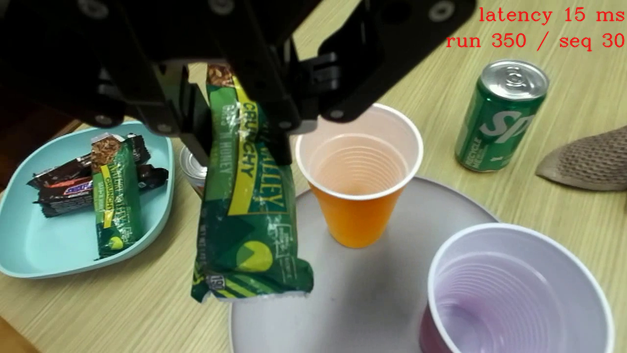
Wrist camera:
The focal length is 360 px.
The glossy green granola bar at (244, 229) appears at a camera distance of 13.6 cm.
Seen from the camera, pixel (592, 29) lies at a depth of 49.3 cm.
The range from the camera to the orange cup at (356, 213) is 26.4 cm.
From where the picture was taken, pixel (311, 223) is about 36.1 cm away.
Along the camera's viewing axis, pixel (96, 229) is 38.7 cm out.
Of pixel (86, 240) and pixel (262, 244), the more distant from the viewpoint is pixel (86, 240).
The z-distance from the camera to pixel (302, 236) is 35.5 cm.
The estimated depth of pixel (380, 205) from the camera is 25.9 cm.
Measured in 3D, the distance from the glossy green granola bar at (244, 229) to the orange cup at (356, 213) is 14.1 cm.
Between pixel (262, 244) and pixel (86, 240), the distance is 33.3 cm.
